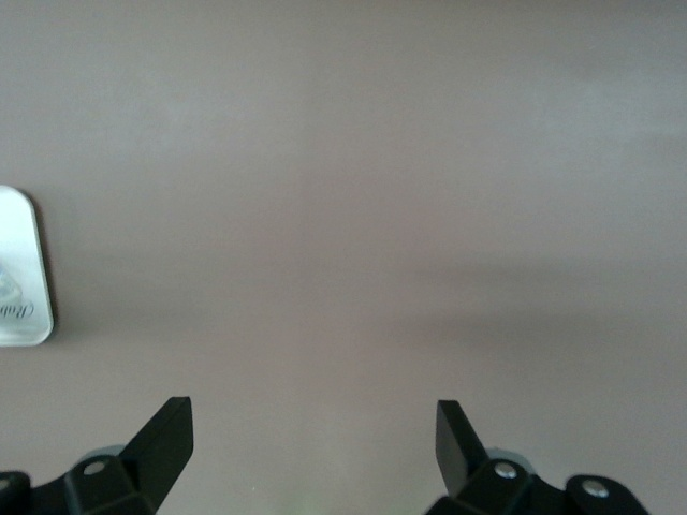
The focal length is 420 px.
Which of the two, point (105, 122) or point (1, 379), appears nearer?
point (105, 122)

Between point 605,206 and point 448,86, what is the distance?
26.6 centimetres

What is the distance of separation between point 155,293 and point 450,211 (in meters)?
0.420

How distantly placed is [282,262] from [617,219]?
0.456 m

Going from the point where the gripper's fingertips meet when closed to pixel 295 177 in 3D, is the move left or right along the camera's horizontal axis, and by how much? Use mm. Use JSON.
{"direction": "left", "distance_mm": 55}

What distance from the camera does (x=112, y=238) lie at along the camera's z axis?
0.560 m

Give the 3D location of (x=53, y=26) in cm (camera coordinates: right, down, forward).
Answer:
(-35.8, -28.5, 50.4)

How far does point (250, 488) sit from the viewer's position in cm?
64.5

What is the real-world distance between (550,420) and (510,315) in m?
0.182

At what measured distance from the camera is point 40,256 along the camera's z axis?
1.833ft

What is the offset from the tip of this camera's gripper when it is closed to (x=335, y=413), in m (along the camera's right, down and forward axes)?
(-0.005, 0.170, 0.453)

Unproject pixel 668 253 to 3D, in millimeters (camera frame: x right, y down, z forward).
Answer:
(442, -7, 565)

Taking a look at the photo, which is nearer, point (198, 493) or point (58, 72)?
point (58, 72)

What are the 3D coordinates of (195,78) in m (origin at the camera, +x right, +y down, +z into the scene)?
(-0.188, -0.226, 0.517)

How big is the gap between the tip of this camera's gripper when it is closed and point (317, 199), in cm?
41.0

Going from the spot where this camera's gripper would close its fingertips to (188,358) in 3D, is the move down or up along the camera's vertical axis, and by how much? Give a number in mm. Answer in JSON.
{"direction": "down", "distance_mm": 84}

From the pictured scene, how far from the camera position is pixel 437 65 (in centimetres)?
51.4

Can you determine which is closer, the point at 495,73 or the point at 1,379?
the point at 495,73

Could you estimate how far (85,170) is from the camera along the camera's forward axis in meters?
0.540

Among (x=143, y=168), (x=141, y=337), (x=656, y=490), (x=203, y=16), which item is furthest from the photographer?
(x=656, y=490)

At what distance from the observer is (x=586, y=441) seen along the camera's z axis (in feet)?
2.055

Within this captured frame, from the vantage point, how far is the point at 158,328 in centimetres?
58.8

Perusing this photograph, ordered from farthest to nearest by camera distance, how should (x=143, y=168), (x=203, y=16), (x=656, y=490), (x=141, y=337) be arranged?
(x=656, y=490) → (x=141, y=337) → (x=143, y=168) → (x=203, y=16)

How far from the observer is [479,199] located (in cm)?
54.9

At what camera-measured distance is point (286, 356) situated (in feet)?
1.958

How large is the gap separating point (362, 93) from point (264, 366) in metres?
0.396

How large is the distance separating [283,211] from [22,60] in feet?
1.218
